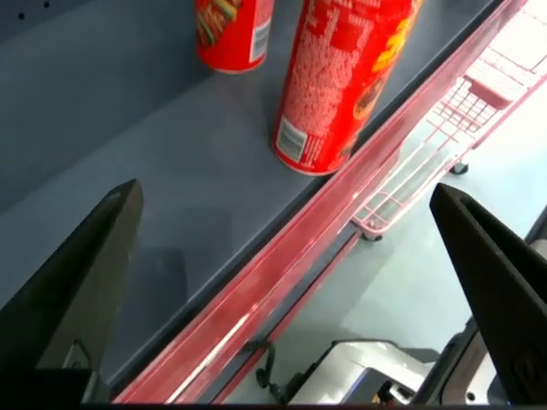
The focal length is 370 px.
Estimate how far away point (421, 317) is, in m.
1.26
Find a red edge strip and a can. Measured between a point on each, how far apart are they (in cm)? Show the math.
Red edge strip: pixel (177, 376), depth: about 23.5 cm
Can: pixel (351, 35), depth: about 19.6 cm
Gap across the image: about 22.1 cm
Depth gap = 23.5 - 19.6 = 3.9 cm
Total distance = sqrt(gap across the image^2 + depth gap^2) = sqrt(22.1^2 + 3.9^2) = 22.4 cm
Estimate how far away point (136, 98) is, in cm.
31.4
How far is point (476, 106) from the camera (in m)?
0.83
